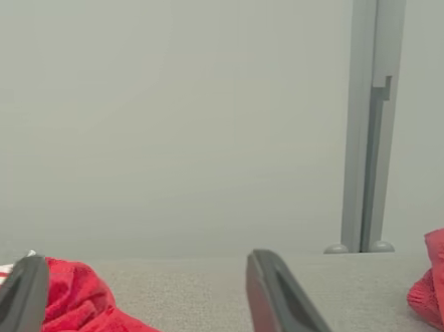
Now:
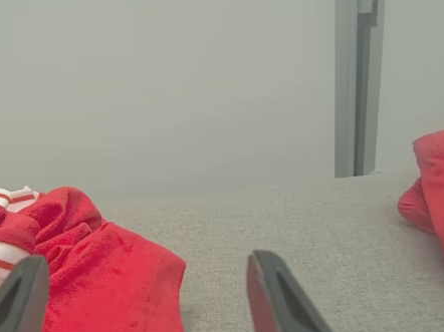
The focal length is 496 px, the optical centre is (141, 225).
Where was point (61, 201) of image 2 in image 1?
[67, 278]
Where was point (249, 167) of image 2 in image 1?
[255, 227]
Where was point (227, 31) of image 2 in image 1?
[241, 95]
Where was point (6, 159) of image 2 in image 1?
[13, 202]
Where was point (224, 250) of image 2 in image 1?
[228, 330]
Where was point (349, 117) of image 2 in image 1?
[357, 186]
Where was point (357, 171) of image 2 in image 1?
[363, 238]
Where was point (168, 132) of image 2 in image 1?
[176, 188]
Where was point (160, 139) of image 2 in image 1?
[167, 194]
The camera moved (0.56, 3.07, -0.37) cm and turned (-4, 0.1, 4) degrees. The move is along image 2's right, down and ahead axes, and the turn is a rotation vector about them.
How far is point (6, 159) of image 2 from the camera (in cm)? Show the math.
In image 1: (13, 202)
Lens distortion: small
Without the rotation = (13, 202) rotated by (4, -0.1, -4) degrees = (9, 176)
Disparity in y = 176 − 159 = 17 px
Pixels from centre = 176 − 225 = -49 px
Depth = (focal length × move down − pixels from centre × move ahead) / disparity = (496 × 3.07 − (-49) × (-0.37)) / 17 = (1522.72 − 18.13) / 17 = 1504.59 / 17 = 88.5 cm
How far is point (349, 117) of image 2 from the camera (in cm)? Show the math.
In image 1: (357, 186)
Lens distortion: small
Without the rotation = (357, 186) rotated by (4, -0.1, -4) degrees = (353, 136)
Disparity in y = 136 − 117 = 19 px
Pixels from centre = 136 − 225 = -89 px
Depth = (focal length × move down − pixels from centre × move ahead) / disparity = (496 × 3.07 − (-89) × (-0.37)) / 19 = (1522.72 − 32.93) / 19 = 1489.79 / 19 = 78.4 cm
